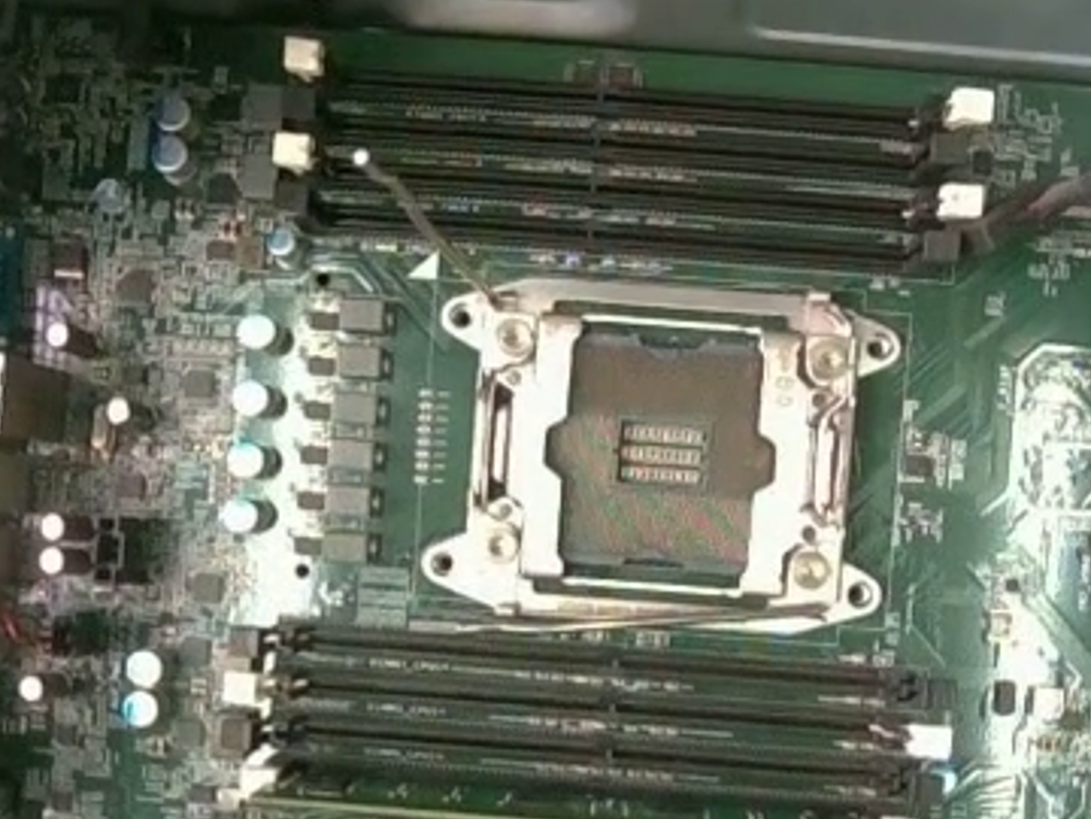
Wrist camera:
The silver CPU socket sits 0.27 metres from the camera.
